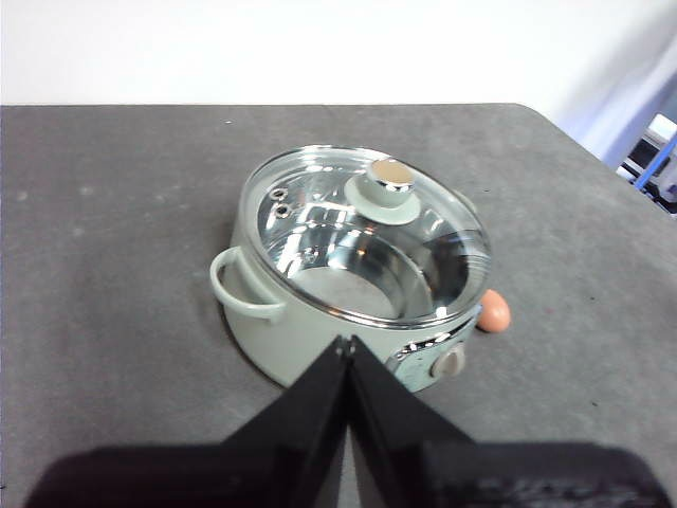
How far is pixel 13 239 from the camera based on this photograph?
0.49 metres

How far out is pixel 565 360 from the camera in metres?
0.57

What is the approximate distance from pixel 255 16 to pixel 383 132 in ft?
0.92

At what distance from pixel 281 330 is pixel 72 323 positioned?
0.21 m

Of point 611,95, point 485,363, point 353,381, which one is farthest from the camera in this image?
point 611,95

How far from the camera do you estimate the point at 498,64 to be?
102.1 cm

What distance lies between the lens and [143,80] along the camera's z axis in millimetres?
705

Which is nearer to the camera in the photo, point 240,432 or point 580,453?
point 580,453

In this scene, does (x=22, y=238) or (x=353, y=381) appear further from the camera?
(x=22, y=238)

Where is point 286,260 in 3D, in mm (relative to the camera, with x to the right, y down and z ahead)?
(-65, 7, 520)

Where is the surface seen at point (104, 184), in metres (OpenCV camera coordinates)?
(-0.292, -0.084, 0.582)

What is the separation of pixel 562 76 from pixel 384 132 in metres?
0.56

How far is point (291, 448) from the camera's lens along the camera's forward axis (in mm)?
68

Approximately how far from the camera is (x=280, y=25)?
0.75 metres

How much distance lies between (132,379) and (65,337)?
7.5 cm

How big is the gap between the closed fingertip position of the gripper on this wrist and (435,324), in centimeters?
25.4

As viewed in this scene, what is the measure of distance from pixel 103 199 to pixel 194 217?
4.06 inches

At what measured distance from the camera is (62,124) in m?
0.64

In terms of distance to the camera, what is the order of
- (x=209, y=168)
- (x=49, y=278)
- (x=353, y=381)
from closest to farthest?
(x=353, y=381)
(x=49, y=278)
(x=209, y=168)

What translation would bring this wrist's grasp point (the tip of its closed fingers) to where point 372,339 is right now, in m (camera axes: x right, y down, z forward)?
(0.020, 0.037, 0.228)

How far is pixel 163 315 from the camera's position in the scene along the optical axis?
47.2 centimetres

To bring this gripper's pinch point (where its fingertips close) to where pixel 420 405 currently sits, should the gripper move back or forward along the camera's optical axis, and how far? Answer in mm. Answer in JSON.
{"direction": "back", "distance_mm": 41}

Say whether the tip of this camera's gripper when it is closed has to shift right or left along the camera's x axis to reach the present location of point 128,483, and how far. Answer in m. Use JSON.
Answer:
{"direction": "left", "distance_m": 0.023}

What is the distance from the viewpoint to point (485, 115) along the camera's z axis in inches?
40.56

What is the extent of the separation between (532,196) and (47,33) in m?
0.76

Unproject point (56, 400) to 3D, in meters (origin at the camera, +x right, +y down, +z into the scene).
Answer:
(-0.233, 0.118, 0.389)
